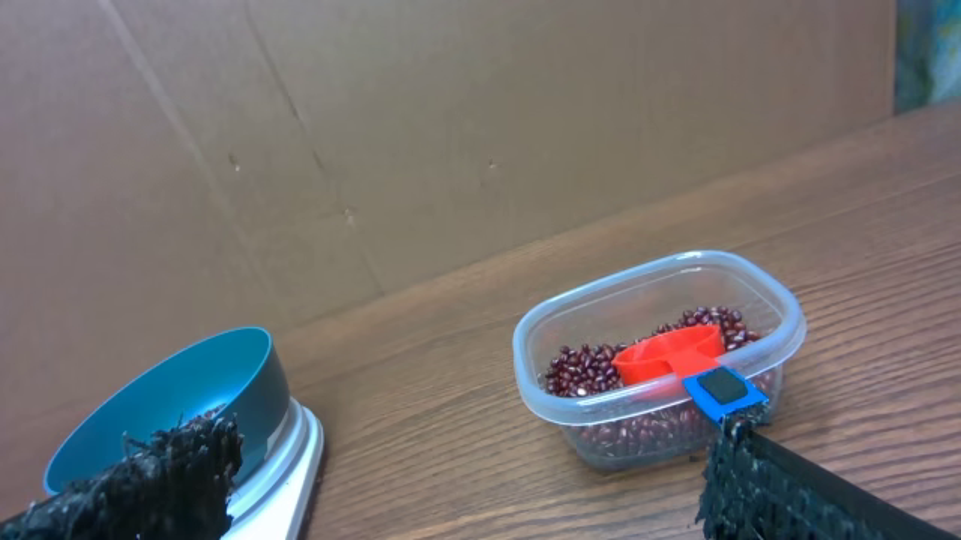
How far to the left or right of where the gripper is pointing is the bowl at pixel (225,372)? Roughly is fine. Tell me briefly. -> For the bowl at pixel (225,372): 23 centimetres left.
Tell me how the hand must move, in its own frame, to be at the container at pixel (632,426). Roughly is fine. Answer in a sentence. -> You'd move 8 centimetres right, 11 centimetres down and 13 centimetres forward.
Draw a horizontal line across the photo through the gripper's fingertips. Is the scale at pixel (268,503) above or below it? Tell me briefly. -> In the photo, the scale at pixel (268,503) is below the gripper's fingertips.
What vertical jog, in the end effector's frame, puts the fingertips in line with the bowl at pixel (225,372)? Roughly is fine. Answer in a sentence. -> The gripper's vertical error to the bowl at pixel (225,372), expressed in its own frame, is 20 centimetres down.
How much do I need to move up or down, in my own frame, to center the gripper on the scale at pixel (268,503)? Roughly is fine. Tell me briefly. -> 22 centimetres down.
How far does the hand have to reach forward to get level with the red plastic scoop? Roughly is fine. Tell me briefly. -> Estimated 16 centimetres.
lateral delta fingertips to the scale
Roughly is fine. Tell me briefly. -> Roughly 15 centimetres left.
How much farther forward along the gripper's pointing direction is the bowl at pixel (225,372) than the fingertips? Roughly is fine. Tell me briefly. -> 29 centimetres from the fingertips.
